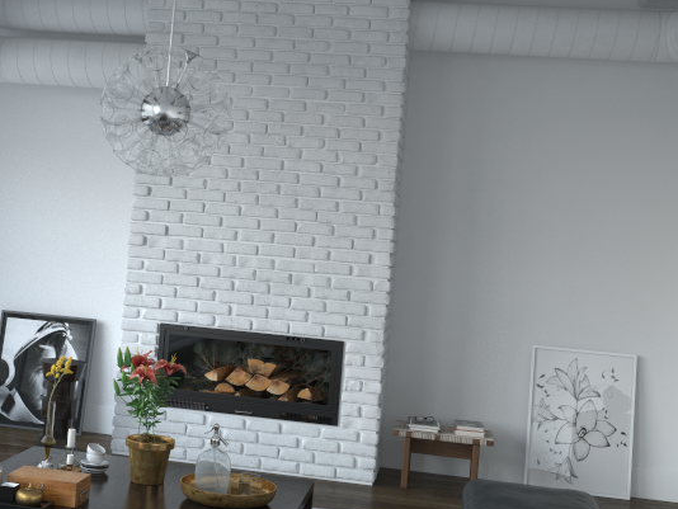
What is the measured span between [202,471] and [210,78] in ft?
5.26

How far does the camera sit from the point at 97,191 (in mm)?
7687

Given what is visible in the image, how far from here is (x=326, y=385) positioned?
696cm

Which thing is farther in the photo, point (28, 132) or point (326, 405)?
point (28, 132)

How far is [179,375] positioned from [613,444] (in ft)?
8.99

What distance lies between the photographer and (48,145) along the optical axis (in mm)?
7718

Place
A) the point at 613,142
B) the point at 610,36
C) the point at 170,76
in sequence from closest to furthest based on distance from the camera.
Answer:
the point at 170,76 → the point at 610,36 → the point at 613,142

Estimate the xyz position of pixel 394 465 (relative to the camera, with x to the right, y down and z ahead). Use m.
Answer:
(0.35, 1.36, 7.49)

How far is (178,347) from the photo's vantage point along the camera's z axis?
23.1ft

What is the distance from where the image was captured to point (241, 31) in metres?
6.97

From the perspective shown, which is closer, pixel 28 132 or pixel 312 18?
pixel 312 18

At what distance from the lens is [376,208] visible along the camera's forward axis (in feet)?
22.6

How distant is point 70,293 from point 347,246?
6.86ft

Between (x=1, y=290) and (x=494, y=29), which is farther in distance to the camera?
(x=1, y=290)

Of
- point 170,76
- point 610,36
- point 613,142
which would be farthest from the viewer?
point 613,142

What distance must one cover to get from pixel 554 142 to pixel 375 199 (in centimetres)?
132

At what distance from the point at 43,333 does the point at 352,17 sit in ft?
9.89

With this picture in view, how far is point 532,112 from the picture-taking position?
24.2 ft

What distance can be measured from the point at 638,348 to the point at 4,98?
4573 mm

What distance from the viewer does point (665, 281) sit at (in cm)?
732

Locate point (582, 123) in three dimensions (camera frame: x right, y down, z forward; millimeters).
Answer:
(1557, -846, 7355)

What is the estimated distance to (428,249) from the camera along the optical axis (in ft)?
24.5

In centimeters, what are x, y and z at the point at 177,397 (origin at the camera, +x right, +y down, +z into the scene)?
(-101, 89, 704)
